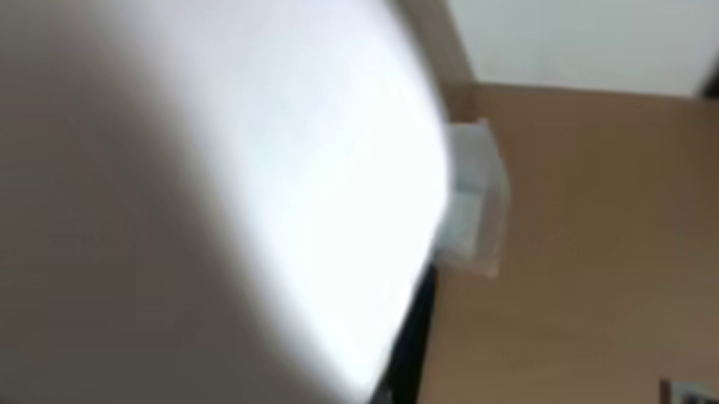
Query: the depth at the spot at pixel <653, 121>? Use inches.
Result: approximately 43 inches
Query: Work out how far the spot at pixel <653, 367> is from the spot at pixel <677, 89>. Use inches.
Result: approximately 17 inches
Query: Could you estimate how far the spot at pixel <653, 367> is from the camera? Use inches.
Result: approximately 41 inches
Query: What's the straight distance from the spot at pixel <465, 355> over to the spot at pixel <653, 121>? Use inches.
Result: approximately 20 inches
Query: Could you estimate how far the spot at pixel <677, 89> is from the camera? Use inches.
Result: approximately 42 inches
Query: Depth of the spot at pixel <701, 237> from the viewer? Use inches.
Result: approximately 41 inches
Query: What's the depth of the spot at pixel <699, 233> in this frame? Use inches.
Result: approximately 42 inches
